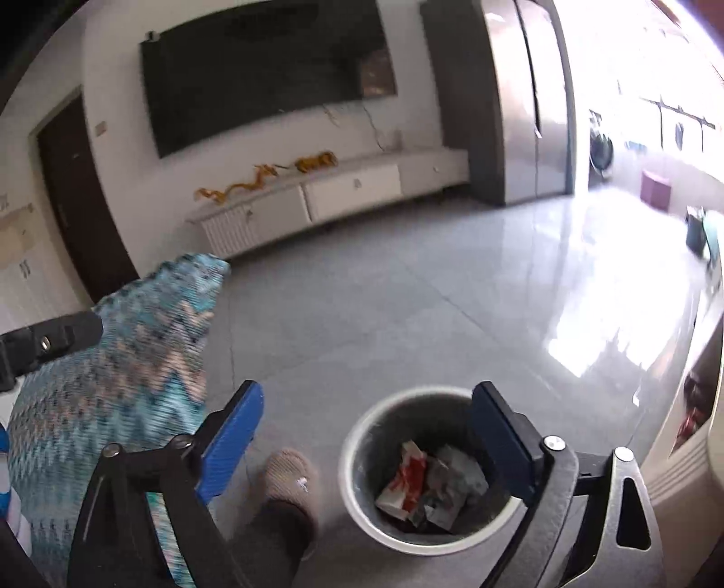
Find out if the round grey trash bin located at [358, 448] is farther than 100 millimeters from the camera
yes
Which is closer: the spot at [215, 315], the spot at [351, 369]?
spot at [351, 369]
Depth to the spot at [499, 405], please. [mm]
88
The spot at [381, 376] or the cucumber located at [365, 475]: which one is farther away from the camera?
no cucumber visible
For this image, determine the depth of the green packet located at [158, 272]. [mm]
not found
